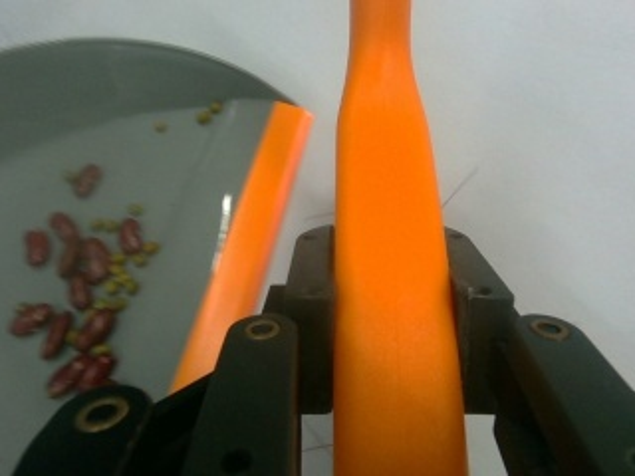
| nearer to lens (the orange handle @ (387, 227) / pixel (614, 177)) | the orange handle @ (387, 227) |
| front-most of pixel (334, 387), pixel (352, 118) | pixel (334, 387) |
| z offset pixel (175, 112) from pixel (453, 453) | 14 cm |
| distance from camera to pixel (505, 123) | 18 cm |
| pixel (487, 80) camera range | 19 cm |
| line length the orange handle @ (387, 227) to pixel (334, 387) | 3 cm |
| distance between pixel (505, 123) and pixel (352, 118) | 10 cm |
